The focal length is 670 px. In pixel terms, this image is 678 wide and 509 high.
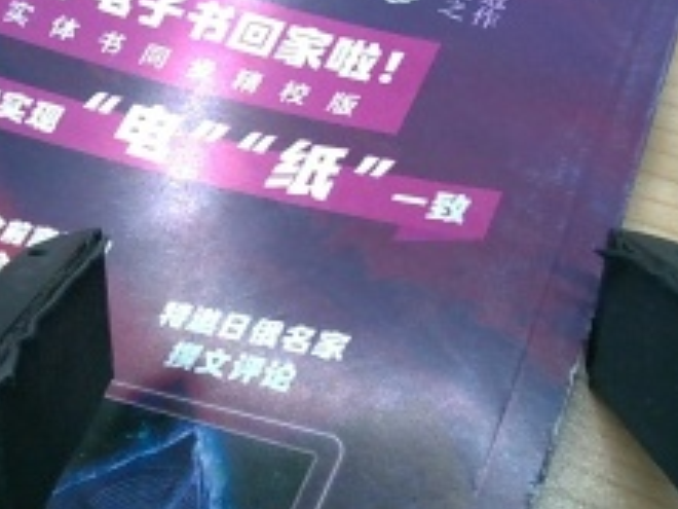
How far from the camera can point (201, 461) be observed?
9.6cm

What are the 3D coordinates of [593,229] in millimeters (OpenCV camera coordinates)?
(40, -4, 109)

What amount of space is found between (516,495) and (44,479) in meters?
0.06

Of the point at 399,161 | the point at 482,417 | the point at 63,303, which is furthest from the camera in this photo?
the point at 399,161

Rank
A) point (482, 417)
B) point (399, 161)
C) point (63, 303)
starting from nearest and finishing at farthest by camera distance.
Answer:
point (63, 303)
point (482, 417)
point (399, 161)

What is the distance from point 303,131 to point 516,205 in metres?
0.04

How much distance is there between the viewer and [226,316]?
10.7 cm

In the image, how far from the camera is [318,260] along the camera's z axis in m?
0.11

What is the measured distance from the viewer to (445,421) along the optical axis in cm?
9.7

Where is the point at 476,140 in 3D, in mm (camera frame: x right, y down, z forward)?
(24, -20, 120)

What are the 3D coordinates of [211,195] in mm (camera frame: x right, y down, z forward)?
(-23, -11, 120)

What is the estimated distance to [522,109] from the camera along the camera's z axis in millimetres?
122

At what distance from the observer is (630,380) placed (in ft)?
0.27

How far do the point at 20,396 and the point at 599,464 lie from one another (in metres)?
0.08

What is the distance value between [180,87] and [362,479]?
0.08 m

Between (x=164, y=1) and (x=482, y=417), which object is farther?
(x=164, y=1)

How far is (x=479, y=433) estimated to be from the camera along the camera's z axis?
9.5 cm

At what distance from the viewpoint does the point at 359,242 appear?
0.11 meters

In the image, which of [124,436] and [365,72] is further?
[365,72]

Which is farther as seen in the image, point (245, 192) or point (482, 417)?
point (245, 192)

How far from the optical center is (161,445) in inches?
3.86

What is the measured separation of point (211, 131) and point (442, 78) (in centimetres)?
4.5
